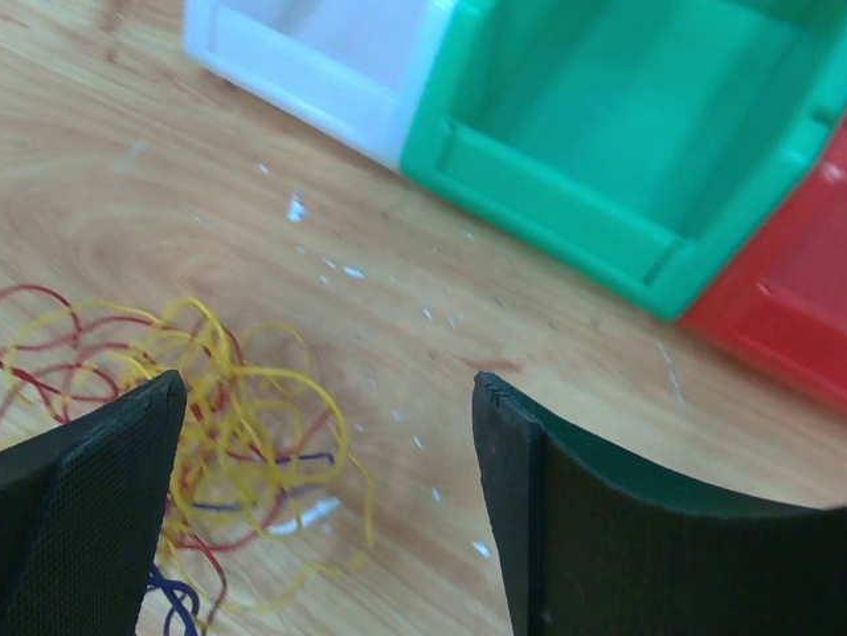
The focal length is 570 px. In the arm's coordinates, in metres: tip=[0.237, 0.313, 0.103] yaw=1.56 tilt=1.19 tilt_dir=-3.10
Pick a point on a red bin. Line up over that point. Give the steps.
Red bin: at (807, 308)
Going straight down, the gripper lands at: (364, 432)
Error right in the picture ≈ 0.151 m
Error up in the picture ≈ 0.034 m
Picture right, in the arm's axes = (cos(yaw), sin(yaw)) = (cos(1.56), sin(1.56)) = (0.011, 1.000)
Picture up, in the arm's axes = (-sin(yaw), cos(yaw)) = (-1.000, 0.011)
Move = error right · picture right + error up · picture up = 0.151 · (0.011, 1.000) + 0.034 · (-1.000, 0.011) = (-0.032, 0.151) m
Goal = tip + move = (0.237, 0.313) + (-0.032, 0.151) = (0.205, 0.464) m
Distance to move = √((-0.032)² + 0.151²) = 0.154 m
Lined up already (within 0.02 m)? 0.154 ≥ 0.02, so no
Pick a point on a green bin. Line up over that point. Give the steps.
Green bin: at (624, 125)
Going straight down, the gripper lands at: (364, 432)
Error right in the picture ≈ 0.121 m
Error up in the picture ≈ 0.137 m
Picture right, in the arm's axes = (cos(yaw), sin(yaw)) = (cos(1.56), sin(1.56)) = (0.011, 1.000)
Picture up, in the arm's axes = (-sin(yaw), cos(yaw)) = (-1.000, 0.011)
Move = error right · picture right + error up · picture up = 0.121 · (0.011, 1.000) + 0.137 · (-1.000, 0.011) = (-0.136, 0.123) m
Goal = tip + move = (0.237, 0.313) + (-0.136, 0.123) = (0.101, 0.436) m
Distance to move = √((-0.136)² + 0.123²) = 0.183 m
Lined up already (within 0.02 m)? 0.183 ≥ 0.02, so no
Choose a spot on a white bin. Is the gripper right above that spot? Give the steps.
White bin: at (339, 86)
Going straight down, the gripper lands at: (364, 432)
Error right in the picture ≈ -0.005 m
Error up in the picture ≈ 0.135 m
Picture right, in the arm's axes = (cos(yaw), sin(yaw)) = (cos(1.56), sin(1.56)) = (0.011, 1.000)
Picture up, in the arm's axes = (-sin(yaw), cos(yaw)) = (-1.000, 0.011)
Move = error right · picture right + error up · picture up = -0.005 · (0.011, 1.000) + 0.135 · (-1.000, 0.011) = (-0.135, -0.004) m
Goal = tip + move = (0.237, 0.313) + (-0.135, -0.004) = (0.102, 0.309) m
Distance to move = √((-0.135)² + (-0.004)²) = 0.135 m
Lined up (within 0.02 m)? 0.135 ≥ 0.02, so no
